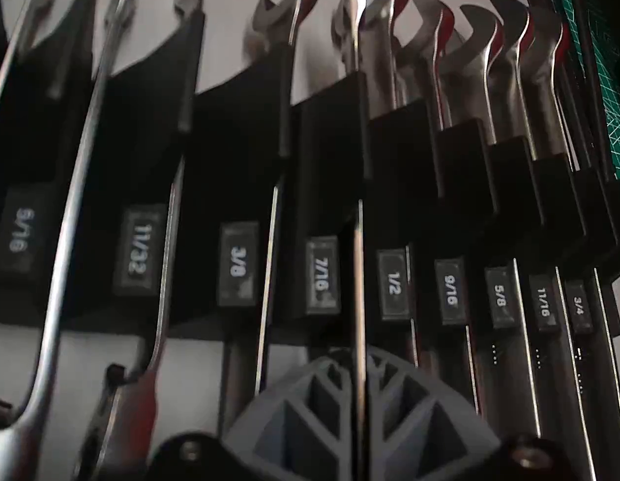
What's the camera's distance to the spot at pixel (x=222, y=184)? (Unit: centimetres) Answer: 10.5 cm.
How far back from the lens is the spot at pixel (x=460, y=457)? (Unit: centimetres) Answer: 7.4 cm.
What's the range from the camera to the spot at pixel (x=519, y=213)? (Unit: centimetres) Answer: 11.6 cm.
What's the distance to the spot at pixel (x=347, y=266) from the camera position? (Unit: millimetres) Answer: 109 mm.
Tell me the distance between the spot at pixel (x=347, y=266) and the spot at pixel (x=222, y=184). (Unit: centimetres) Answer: 3.3 cm.
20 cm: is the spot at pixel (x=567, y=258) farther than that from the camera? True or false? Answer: False.
